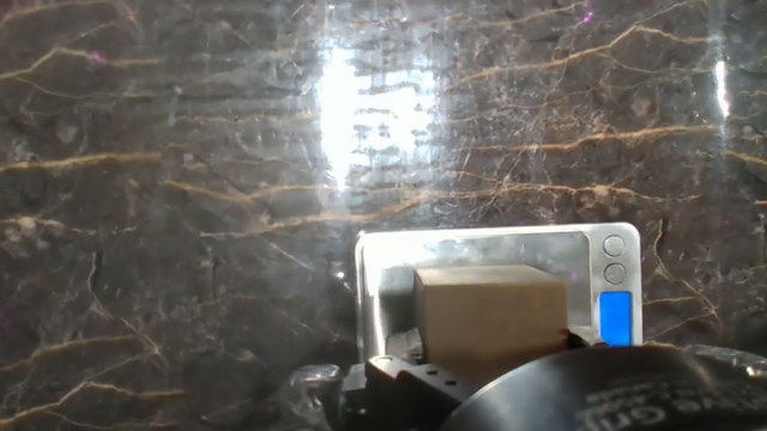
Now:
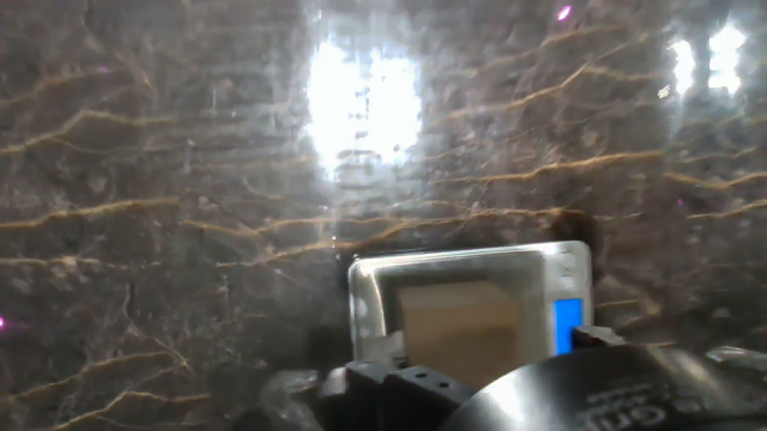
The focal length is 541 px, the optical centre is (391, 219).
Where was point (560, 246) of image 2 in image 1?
[606, 228]
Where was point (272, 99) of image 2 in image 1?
[275, 45]
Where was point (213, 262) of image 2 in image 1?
[197, 231]
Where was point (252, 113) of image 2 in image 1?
[251, 59]
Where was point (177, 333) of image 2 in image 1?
[150, 314]
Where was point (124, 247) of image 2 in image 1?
[92, 209]
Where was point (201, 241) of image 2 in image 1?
[184, 206]
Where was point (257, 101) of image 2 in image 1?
[257, 46]
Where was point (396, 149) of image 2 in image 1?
[417, 108]
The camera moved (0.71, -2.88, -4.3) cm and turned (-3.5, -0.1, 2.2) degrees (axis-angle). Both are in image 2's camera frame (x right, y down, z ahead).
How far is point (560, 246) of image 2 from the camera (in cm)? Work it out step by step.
Same point in image 1: (606, 228)
Lens distortion: small
Without the rotation = (606, 228) rotated by (3.5, 0.1, -2.2) degrees = (607, 187)
Shift in y = 187 − 246 = -59 px
Pixels from centre = 187 − 219 = -32 px
Depth = (focal length × move down − pixels from centre × move ahead) / shift = (541 × (-2.88) − (-32) × (-4.3)) / (-59) = (-1558.08 − 137.6) / (-59) = -1695.68 / (-59) = 28.7 cm
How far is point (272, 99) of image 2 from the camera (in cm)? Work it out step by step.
Same point in image 1: (275, 45)
Lens distortion: small
Without the rotation = (275, 45) rotated by (3.5, 0.1, -2.2) degrees = (266, 13)
Shift in y = 13 − 99 = -86 px
Pixels from centre = 13 − 219 = -206 px
Depth = (focal length × move down − pixels from centre × move ahead) / shift = (541 × (-2.88) − (-206) × (-4.3)) / (-86) = (-1558.08 − 885.8) / (-86) = -2443.88 / (-86) = 28.4 cm
